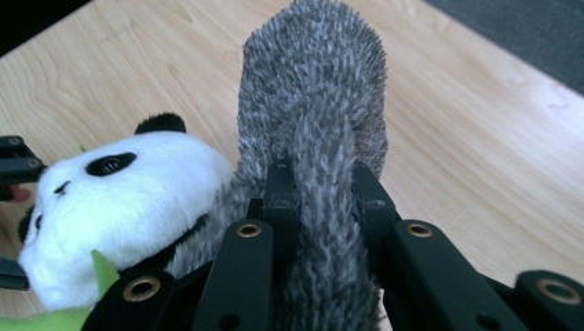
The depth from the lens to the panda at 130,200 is 15.0cm.
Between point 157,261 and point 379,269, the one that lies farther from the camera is point 157,261.
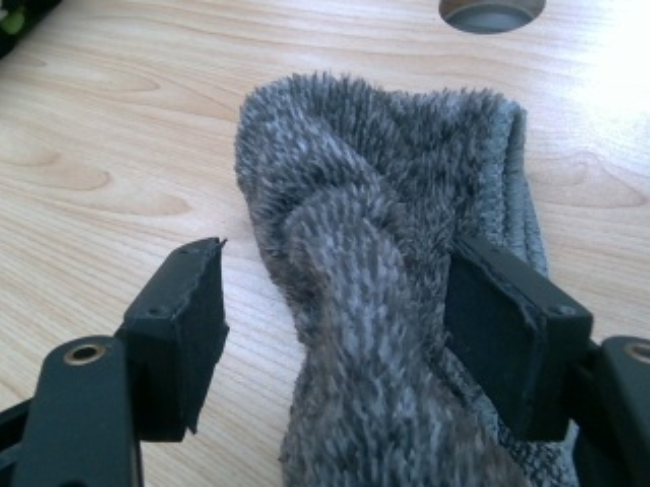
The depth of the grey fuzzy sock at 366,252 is 8.3cm.
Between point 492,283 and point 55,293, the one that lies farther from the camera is point 55,293.
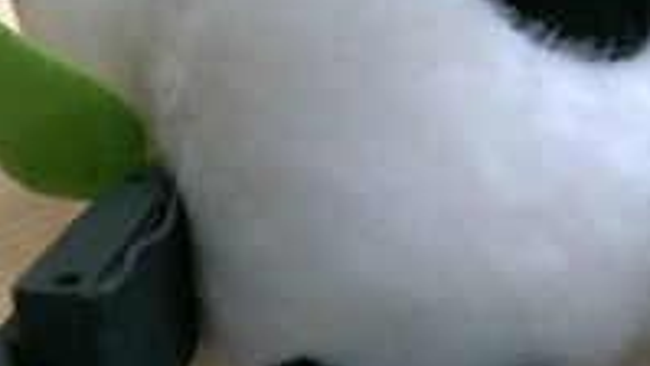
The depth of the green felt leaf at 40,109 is 9.3cm.
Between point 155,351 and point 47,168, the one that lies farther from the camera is point 47,168.
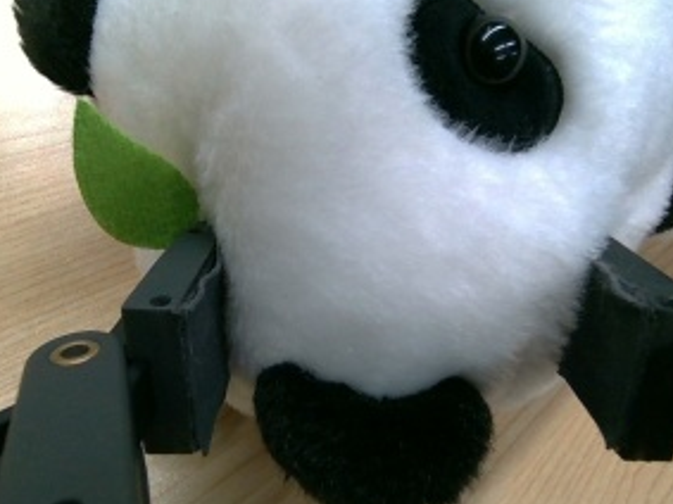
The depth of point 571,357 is 8.6cm.
